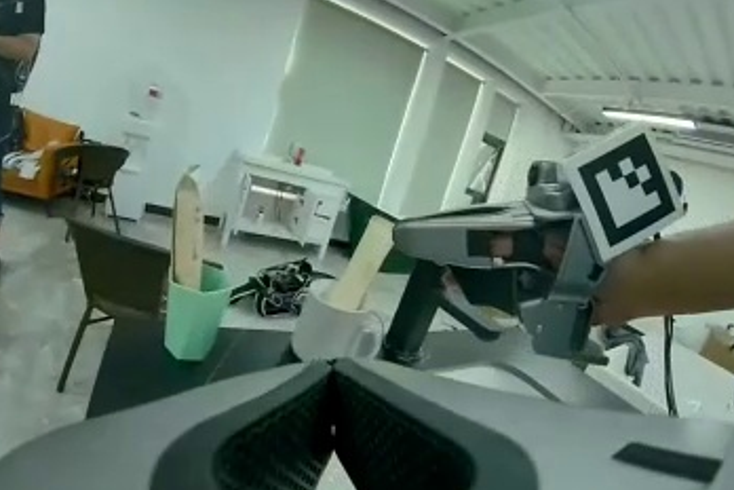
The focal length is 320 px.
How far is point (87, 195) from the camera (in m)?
2.504
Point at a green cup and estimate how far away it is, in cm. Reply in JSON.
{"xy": [195, 317], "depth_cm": 31.0}
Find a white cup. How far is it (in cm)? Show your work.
Pixel: (325, 334)
Edge pixels: (298, 321), (380, 321)
Apparent size = 380 − 298 = 82 px
Real size ≈ 10.1 cm
Depth = focal length × real size / apparent size = 320 × 10.1 / 82 = 39.4 cm
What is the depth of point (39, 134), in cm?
209.3
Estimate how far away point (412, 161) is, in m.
3.793
